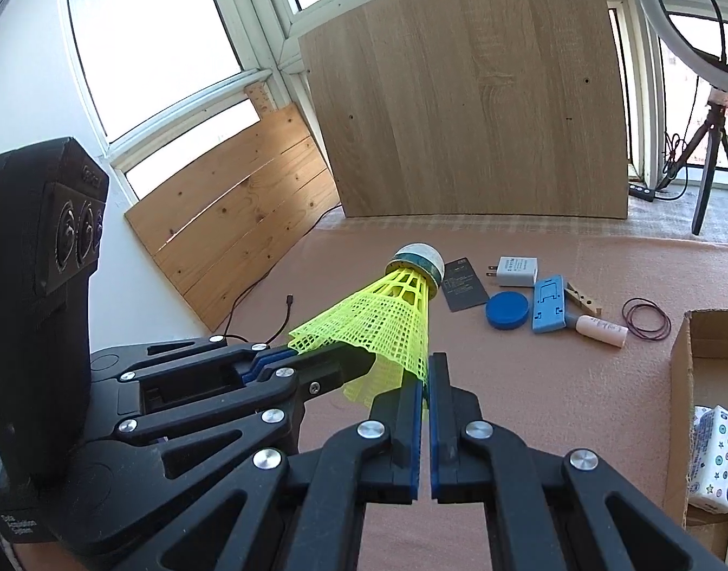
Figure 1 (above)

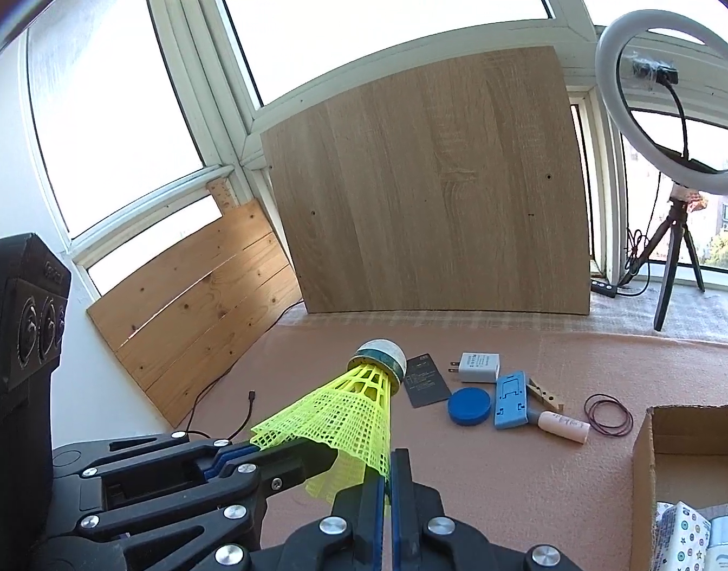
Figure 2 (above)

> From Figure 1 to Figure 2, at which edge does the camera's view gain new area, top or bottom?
Top
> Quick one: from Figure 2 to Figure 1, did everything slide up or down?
Up
